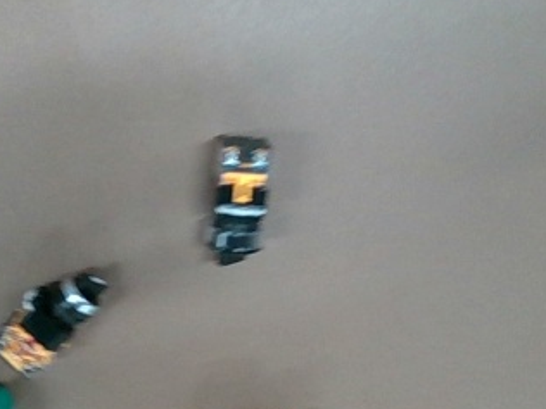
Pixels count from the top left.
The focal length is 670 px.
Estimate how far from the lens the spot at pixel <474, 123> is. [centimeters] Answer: 42.7 cm
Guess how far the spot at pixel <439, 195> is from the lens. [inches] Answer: 17.2 in
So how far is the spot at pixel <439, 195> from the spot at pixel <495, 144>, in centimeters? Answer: 4.5 cm
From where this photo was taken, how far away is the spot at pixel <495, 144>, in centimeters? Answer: 43.2 cm
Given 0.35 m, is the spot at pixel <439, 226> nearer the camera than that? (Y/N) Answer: N
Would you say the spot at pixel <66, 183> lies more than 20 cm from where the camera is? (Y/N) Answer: Y
